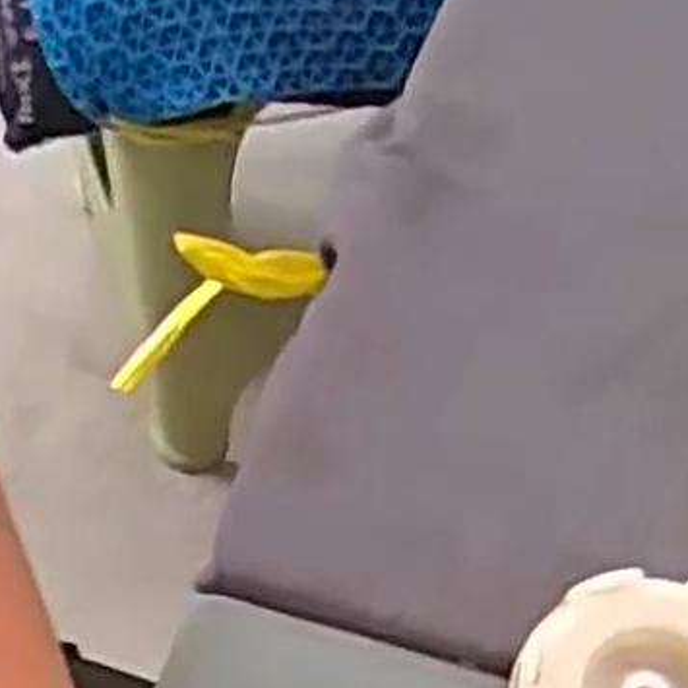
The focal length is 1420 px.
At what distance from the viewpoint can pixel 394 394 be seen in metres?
0.387

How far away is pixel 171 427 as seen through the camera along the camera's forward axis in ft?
3.851

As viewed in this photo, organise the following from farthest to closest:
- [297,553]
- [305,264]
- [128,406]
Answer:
[128,406], [305,264], [297,553]

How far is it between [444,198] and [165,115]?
1.441 feet

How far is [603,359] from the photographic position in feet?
1.332

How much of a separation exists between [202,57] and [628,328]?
1.524ft

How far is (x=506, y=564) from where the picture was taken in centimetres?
35.9

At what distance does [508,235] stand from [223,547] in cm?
13.3

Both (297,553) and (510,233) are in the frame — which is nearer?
(297,553)

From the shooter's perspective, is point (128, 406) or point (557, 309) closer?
point (557, 309)

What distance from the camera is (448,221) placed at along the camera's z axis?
0.432m

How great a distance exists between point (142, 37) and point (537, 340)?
18.70 inches

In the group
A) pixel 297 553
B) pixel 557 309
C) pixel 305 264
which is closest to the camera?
pixel 297 553

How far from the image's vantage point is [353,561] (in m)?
0.361

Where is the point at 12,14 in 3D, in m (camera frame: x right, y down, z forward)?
(-0.185, -0.183, 0.853)

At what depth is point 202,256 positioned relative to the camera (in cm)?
45.9

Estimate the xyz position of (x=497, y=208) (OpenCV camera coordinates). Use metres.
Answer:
(0.047, -0.041, 0.443)

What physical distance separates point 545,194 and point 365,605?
15.6cm

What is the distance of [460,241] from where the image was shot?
0.427 m

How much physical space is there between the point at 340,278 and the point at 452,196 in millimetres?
45

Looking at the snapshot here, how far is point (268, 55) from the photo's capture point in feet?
2.717

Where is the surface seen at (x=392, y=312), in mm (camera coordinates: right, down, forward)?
(14, -8, 407)
